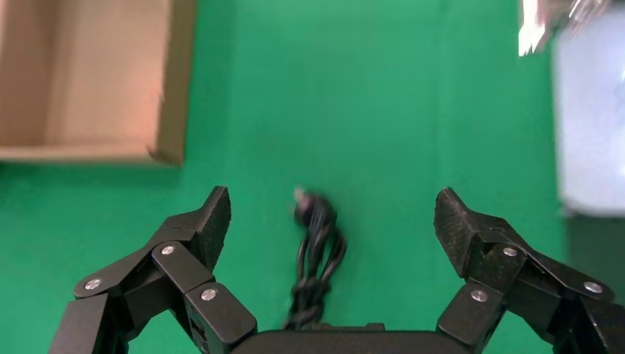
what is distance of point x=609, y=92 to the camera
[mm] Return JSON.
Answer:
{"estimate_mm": 287}
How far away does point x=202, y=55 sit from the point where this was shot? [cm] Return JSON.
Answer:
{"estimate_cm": 34.0}
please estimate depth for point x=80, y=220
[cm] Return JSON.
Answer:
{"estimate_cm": 34.2}
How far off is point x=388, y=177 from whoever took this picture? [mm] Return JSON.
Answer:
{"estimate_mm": 307}
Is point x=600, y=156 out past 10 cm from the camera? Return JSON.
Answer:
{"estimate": true}
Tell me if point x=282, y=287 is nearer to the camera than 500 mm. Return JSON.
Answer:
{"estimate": true}
